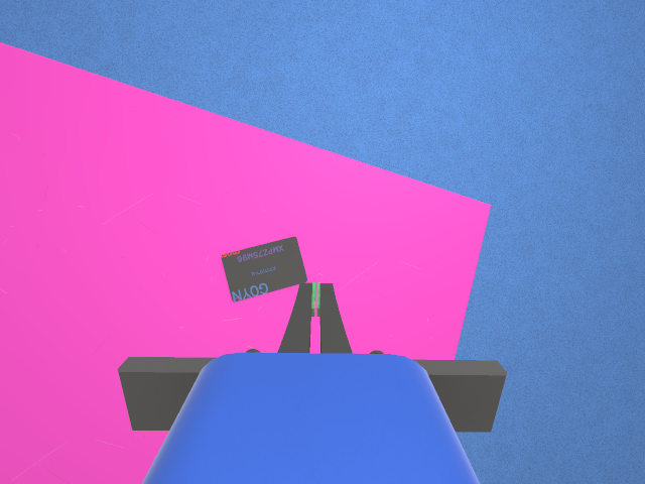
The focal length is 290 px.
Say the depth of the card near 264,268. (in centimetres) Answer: 32.8 cm
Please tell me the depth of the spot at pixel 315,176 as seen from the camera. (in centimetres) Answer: 34.2 cm
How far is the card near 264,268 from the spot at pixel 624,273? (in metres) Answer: 1.592 m
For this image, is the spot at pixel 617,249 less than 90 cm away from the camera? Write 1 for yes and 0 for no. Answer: 0
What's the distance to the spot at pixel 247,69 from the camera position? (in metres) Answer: 1.062 m
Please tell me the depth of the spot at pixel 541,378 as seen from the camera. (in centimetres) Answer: 114.5 cm
